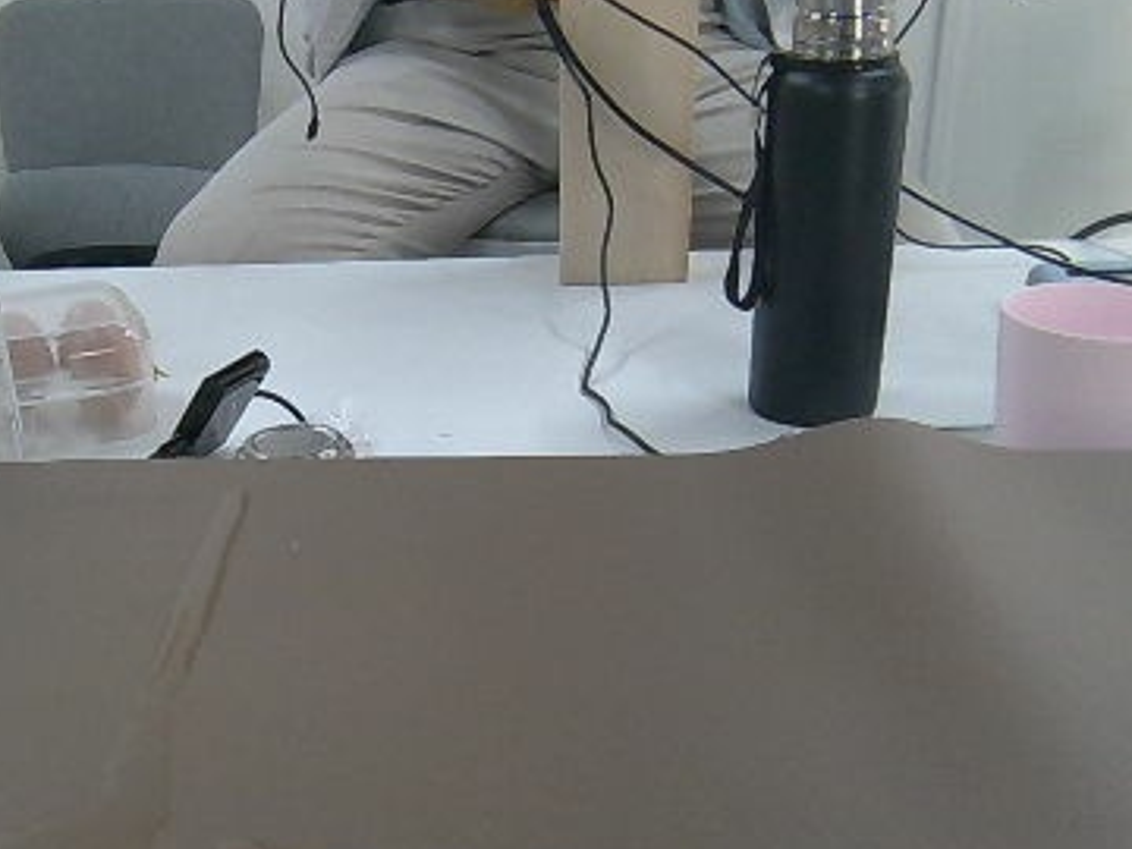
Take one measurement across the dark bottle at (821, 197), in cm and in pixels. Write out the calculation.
Real size ≈ 7.0 cm
Edges: (760, 193), (898, 204)
Size in pixels = √((898 - 760)² + (204 - 193)²) = 138 px
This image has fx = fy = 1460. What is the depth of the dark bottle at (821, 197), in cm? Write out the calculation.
Depth = focal length · real size / size in pixels = 1460 · 7.0 / 138 = 74.1 cm
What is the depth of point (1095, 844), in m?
0.310
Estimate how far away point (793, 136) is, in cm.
74.6
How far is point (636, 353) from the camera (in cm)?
93.8
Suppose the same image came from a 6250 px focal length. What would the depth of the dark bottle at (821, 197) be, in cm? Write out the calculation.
Depth = focal length · real size / size in pixels = 6250 · 7.0 / 138 = 317.0 cm
